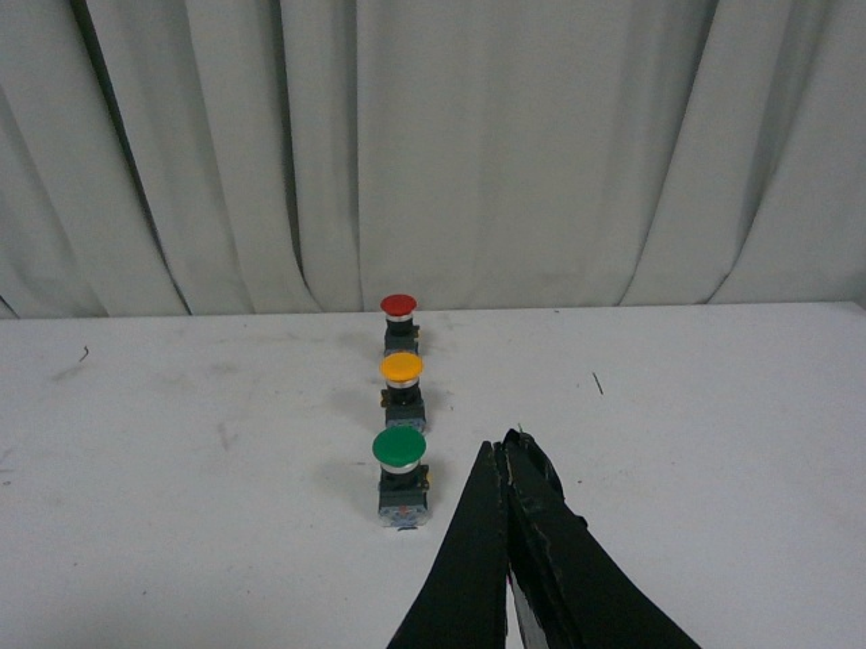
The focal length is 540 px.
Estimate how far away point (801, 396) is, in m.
0.551
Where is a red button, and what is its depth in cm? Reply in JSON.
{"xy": [398, 304], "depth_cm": 57.1}
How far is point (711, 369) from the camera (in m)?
0.591
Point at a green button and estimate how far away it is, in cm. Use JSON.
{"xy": [398, 446], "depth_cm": 38.9}
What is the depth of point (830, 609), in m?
0.362
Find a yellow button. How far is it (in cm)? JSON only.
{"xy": [401, 368], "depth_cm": 48.8}
